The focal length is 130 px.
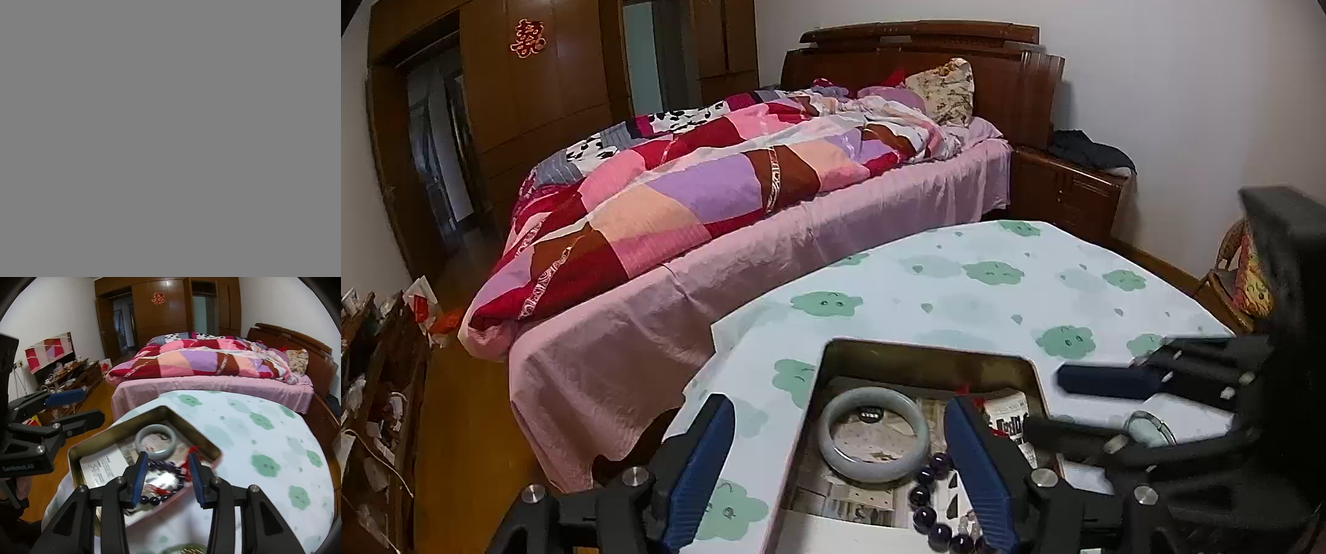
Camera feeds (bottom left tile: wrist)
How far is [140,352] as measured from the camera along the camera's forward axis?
1.235 metres

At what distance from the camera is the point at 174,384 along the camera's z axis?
779 millimetres

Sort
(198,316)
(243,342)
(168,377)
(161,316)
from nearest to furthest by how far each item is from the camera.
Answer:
(168,377), (243,342), (161,316), (198,316)

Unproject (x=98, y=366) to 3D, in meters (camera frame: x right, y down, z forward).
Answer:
(-1.196, -0.995, 1.933)

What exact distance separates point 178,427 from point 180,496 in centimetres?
13.9

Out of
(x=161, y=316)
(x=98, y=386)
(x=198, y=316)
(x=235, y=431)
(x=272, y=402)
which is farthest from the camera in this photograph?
(x=198, y=316)

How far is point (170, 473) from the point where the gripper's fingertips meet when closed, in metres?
0.076

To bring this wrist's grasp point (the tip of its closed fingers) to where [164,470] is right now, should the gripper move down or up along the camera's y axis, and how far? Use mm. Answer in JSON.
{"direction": "down", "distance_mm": 39}

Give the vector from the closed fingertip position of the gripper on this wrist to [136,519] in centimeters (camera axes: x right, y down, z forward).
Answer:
(-4.0, 9.3, 0.8)

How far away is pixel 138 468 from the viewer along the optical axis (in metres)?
0.090

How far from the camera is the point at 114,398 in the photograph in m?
0.827

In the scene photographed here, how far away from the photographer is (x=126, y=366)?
828 millimetres

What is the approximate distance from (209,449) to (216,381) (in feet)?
2.298

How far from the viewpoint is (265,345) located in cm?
134.4

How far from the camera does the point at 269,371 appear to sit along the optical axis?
0.776m

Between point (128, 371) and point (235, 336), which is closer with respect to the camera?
point (128, 371)

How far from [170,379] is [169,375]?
0.110ft

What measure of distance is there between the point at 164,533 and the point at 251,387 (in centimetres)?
94.7

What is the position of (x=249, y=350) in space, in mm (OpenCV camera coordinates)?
(889, -773, 1023)

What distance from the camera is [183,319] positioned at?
7.742ft

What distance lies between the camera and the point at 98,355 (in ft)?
8.089

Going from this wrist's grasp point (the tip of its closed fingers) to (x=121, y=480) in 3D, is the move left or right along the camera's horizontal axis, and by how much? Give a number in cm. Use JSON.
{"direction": "left", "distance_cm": 3.0}

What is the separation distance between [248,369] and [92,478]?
1.071m

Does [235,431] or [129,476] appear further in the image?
[235,431]

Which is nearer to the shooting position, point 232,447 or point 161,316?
point 232,447

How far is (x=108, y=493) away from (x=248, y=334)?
310.7 centimetres

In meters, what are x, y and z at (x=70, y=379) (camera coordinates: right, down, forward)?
(-1.265, -0.560, 1.316)
